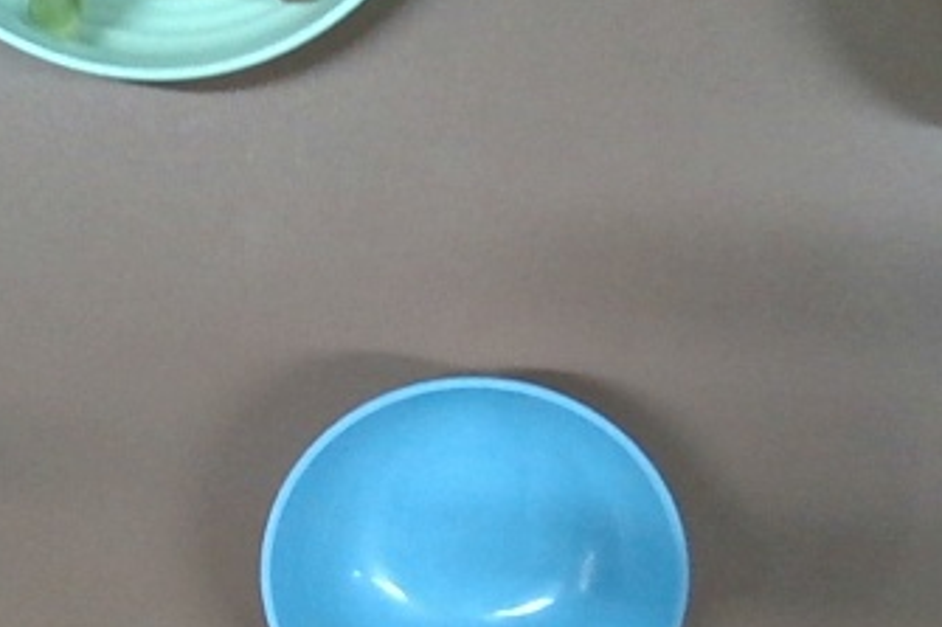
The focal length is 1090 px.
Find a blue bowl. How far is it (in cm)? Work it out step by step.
Pixel: (471, 544)
Endpoints: (262, 572), (687, 572)
Apparent size = 687 - 262 = 425 px
Actual size ~ 13.8 cm
Distance = focal length * actual size / apparent size = 1090 * 13.8 / 425 = 35.4 cm
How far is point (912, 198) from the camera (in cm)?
35.8
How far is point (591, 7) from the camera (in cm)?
34.5
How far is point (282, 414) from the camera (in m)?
0.391
